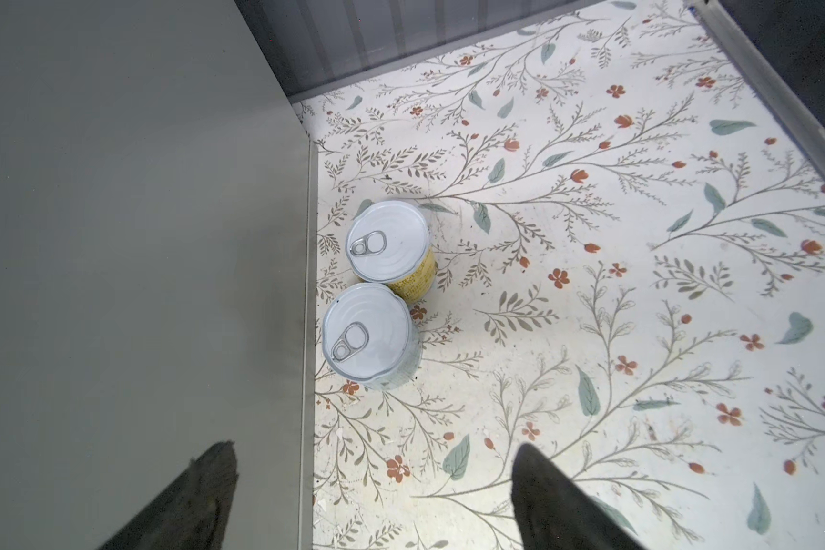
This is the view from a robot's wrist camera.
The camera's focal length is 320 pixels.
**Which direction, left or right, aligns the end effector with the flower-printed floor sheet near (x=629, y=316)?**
right

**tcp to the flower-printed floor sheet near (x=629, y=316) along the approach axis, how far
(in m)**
0.155 meters

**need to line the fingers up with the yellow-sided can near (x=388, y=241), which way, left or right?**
right

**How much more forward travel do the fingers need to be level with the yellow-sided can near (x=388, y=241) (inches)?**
7.9 inches

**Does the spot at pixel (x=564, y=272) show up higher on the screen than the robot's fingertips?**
yes

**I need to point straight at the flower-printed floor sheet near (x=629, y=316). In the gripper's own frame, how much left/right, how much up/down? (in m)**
0.212 meters right / 0.055 meters down

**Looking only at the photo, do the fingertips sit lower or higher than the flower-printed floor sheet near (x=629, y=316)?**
lower

